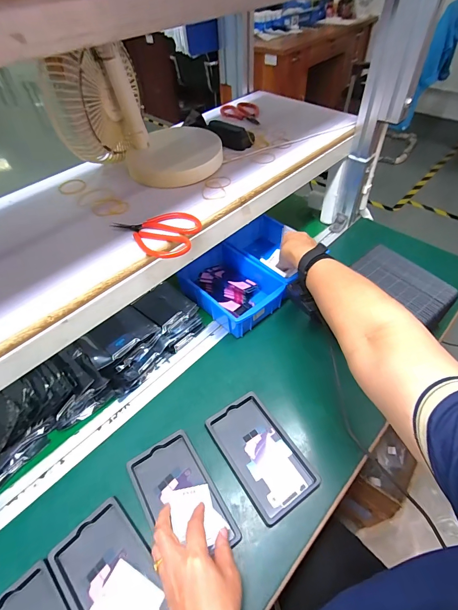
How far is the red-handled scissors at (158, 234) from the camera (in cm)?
44.3
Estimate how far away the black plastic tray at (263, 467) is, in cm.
46.6
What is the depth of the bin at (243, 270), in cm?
64.5
